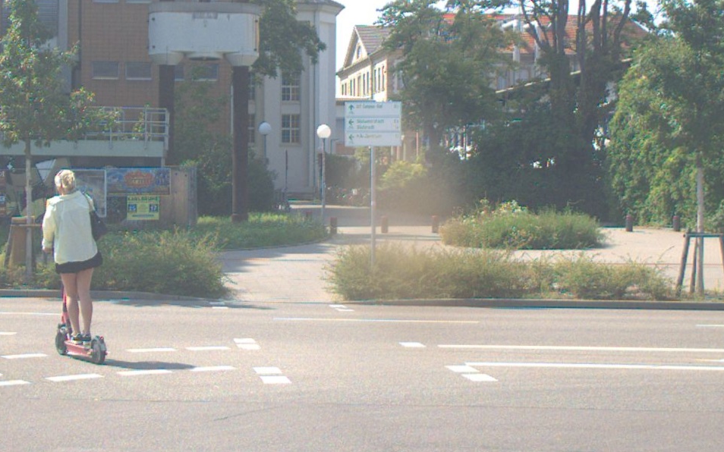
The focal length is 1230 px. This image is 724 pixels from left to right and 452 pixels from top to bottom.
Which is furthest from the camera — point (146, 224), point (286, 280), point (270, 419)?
point (146, 224)

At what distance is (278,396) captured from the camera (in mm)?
10180

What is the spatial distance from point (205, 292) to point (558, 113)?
34070mm

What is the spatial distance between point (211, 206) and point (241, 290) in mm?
20179

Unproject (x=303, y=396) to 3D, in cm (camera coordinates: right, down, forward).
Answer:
(-49, 136, 1030)

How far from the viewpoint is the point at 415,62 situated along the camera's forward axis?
5870 cm

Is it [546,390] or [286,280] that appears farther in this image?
[286,280]

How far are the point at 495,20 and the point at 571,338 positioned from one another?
41093mm

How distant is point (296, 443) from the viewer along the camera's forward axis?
8.08 meters

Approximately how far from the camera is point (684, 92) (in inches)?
830

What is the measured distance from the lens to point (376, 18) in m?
61.5

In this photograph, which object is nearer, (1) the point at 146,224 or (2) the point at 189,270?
(2) the point at 189,270

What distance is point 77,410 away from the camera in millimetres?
9332

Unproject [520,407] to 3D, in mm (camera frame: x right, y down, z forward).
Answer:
(1253, 1372, 9914)

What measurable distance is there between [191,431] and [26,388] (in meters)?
2.79

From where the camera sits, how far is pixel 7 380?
11065 millimetres

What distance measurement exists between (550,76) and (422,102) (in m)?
9.20

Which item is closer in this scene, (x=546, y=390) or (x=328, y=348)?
(x=546, y=390)

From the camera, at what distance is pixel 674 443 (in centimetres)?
835

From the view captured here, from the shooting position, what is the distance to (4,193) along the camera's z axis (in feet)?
103

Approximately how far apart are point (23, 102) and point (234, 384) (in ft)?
40.8

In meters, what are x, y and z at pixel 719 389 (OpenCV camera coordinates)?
(3.15, 1.37, 11.16)

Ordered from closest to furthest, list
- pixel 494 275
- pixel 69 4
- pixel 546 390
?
pixel 546 390, pixel 494 275, pixel 69 4
